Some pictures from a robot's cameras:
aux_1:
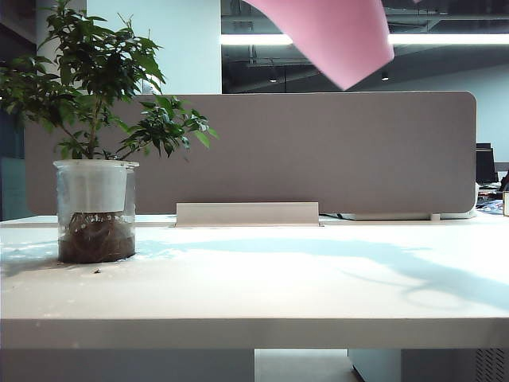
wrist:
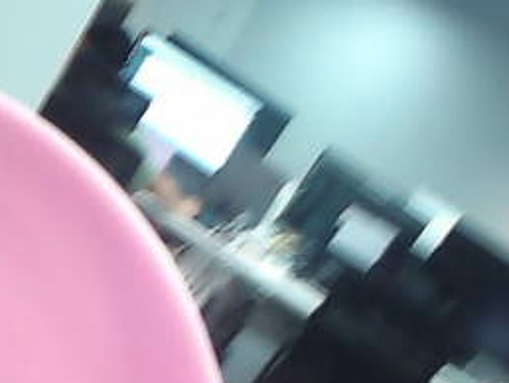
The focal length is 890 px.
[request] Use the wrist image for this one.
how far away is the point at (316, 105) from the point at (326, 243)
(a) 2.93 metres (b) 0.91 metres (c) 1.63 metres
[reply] b
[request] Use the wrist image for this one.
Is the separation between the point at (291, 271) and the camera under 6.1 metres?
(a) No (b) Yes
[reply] b
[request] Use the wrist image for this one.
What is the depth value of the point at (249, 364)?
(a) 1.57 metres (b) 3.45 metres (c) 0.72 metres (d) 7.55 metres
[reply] b
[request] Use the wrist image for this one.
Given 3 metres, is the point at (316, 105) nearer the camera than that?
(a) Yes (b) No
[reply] b
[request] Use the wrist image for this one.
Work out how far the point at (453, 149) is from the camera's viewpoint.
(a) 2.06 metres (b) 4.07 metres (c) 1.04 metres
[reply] b
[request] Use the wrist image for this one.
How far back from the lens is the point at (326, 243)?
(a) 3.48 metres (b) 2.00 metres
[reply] a
